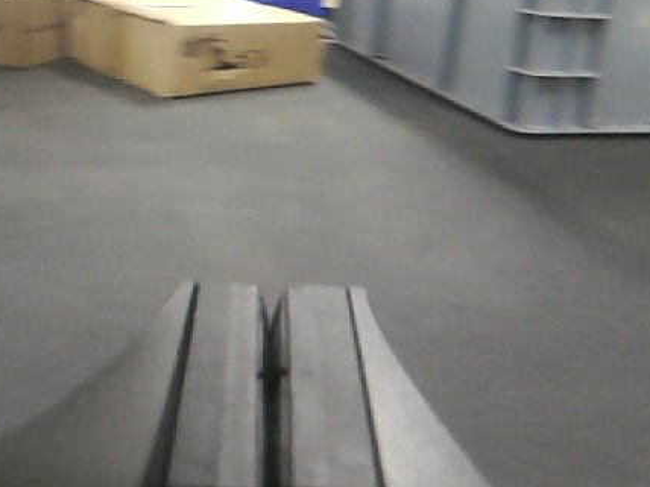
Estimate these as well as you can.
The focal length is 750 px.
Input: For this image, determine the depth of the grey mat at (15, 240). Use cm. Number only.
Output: 53.9
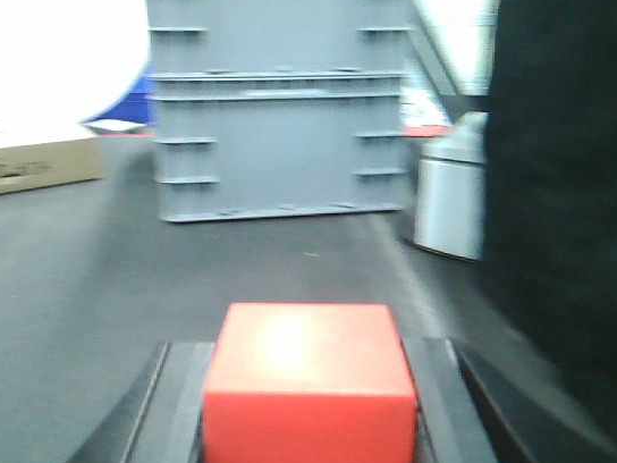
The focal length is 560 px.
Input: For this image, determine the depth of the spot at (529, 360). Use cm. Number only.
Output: 56.8
